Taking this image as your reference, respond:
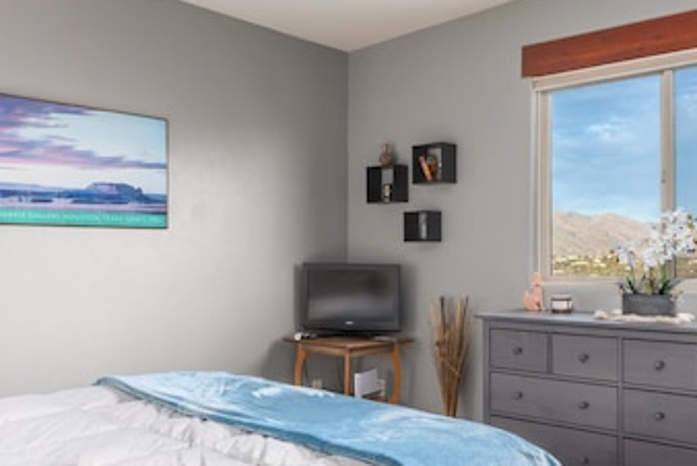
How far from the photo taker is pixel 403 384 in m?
4.81

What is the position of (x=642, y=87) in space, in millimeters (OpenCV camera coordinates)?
(1545, -763, 3752)

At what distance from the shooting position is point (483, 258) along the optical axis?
4.35 m

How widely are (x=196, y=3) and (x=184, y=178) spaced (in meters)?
1.03

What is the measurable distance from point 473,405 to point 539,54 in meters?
2.10

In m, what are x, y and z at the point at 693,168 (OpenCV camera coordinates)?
(1.72, -0.32, 3.52)

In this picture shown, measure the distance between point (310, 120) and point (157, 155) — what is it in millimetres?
1199

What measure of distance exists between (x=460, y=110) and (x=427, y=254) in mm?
932

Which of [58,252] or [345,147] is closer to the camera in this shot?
[58,252]

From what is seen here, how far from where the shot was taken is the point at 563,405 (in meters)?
3.33

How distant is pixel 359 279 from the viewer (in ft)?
15.5

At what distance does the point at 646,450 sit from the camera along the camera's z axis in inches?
120

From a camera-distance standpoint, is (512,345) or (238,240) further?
(238,240)

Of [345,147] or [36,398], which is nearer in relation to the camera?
[36,398]

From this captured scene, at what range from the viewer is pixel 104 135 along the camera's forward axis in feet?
13.1

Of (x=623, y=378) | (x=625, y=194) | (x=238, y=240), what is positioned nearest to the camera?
(x=623, y=378)

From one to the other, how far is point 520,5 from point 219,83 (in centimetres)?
185

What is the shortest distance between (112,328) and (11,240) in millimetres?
693

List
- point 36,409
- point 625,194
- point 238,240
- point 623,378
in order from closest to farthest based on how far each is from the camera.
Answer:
point 36,409 < point 623,378 < point 625,194 < point 238,240

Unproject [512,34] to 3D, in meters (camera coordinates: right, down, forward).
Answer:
(0.96, -1.16, 4.24)

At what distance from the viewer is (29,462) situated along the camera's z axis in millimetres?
1938

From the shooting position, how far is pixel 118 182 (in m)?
4.06

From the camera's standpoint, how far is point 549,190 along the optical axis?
413 cm
